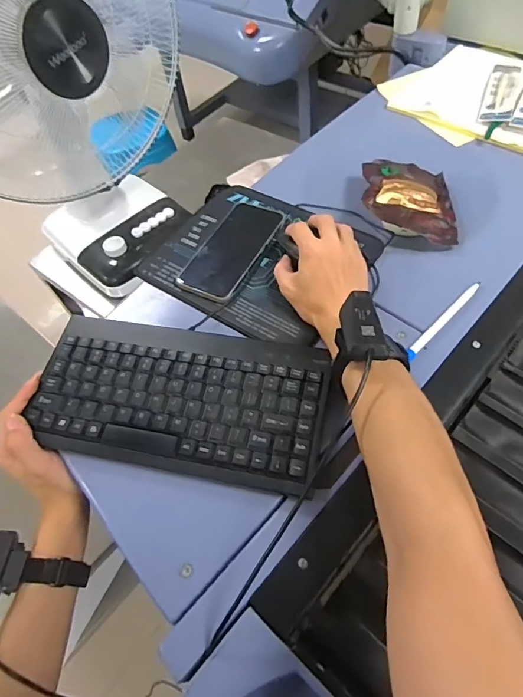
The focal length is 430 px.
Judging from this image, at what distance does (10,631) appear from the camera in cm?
38.4

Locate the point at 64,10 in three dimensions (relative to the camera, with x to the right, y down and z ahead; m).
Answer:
(-0.268, -0.459, 0.589)

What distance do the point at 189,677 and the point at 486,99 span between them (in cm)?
80.7

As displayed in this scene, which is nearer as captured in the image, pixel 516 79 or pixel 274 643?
pixel 274 643

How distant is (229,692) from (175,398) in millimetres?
235

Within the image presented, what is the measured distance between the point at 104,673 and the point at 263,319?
27.55 inches

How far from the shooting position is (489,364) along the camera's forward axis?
0.442m

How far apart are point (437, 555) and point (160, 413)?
0.267 meters

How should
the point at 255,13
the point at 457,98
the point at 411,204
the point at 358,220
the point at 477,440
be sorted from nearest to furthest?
the point at 477,440 → the point at 411,204 → the point at 358,220 → the point at 457,98 → the point at 255,13

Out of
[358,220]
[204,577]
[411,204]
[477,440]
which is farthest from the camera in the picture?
[358,220]

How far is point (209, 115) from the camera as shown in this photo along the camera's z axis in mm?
2261

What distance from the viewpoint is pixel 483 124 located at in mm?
634

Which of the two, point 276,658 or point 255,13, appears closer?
point 276,658

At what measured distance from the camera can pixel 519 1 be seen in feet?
2.338

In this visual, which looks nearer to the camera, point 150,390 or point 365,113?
point 150,390

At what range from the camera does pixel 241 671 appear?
0.319 metres

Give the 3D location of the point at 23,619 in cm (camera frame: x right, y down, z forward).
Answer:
(-21.3, 24.3, 38.8)

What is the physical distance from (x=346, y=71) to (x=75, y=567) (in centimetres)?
245.6

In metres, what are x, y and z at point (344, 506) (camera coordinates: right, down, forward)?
(0.072, 0.137, 0.375)

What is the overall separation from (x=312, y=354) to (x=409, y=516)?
0.206 m

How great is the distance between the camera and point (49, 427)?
0.417m

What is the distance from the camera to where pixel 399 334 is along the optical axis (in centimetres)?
46.2

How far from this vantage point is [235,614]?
1.107ft
